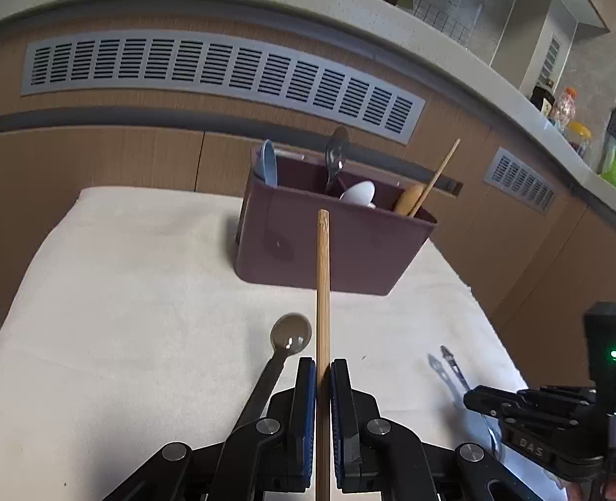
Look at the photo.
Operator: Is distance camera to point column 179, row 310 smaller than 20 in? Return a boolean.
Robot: True
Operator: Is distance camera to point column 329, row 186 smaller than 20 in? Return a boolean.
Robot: True
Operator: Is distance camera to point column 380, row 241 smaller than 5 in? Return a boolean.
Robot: False
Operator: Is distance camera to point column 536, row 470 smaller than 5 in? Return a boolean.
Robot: False
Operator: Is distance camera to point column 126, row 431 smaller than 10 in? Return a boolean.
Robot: True
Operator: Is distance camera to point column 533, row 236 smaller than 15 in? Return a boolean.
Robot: False
